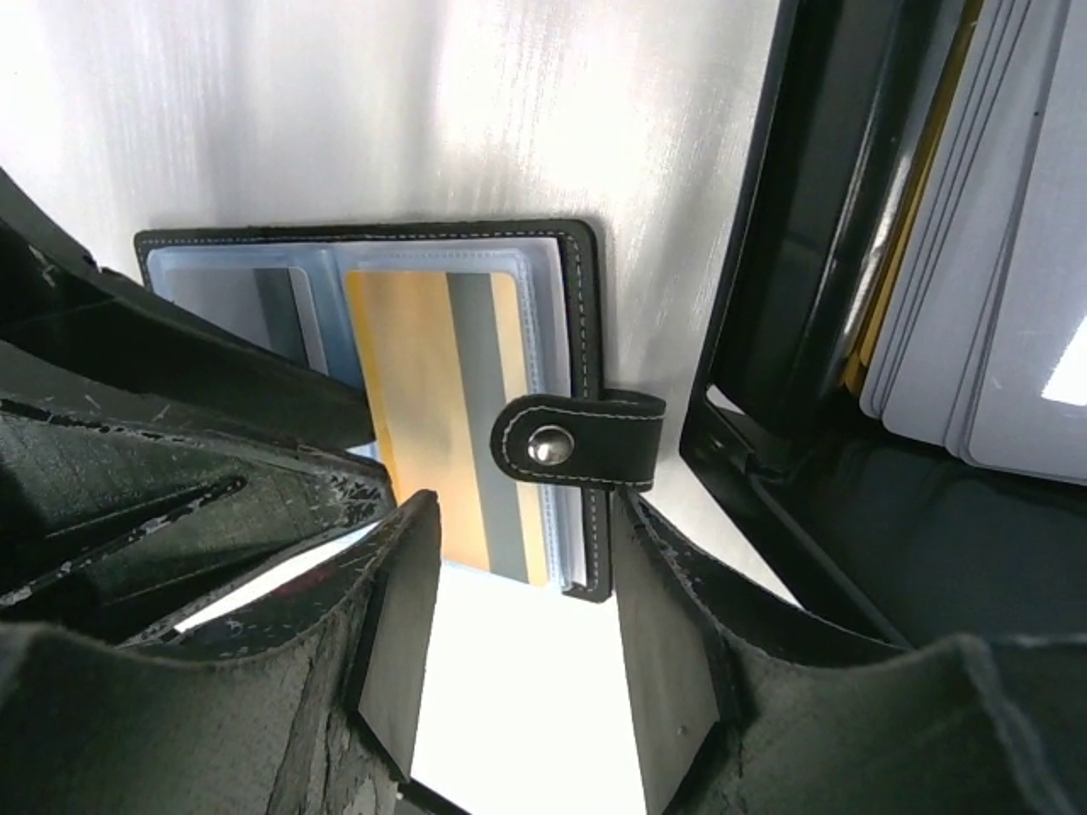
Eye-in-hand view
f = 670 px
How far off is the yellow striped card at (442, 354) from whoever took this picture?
17.4 cm

